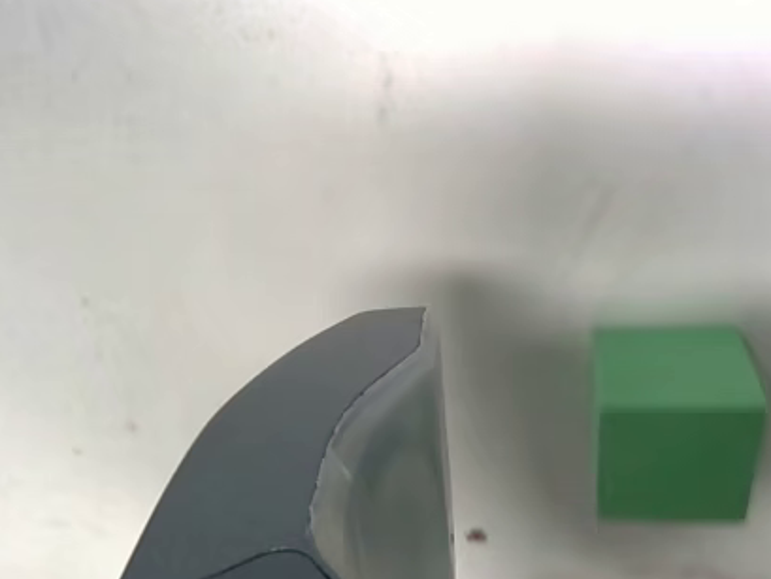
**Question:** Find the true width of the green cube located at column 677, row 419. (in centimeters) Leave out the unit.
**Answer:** 4.1

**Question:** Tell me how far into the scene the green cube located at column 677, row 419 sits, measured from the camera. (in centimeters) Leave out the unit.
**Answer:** 18.1

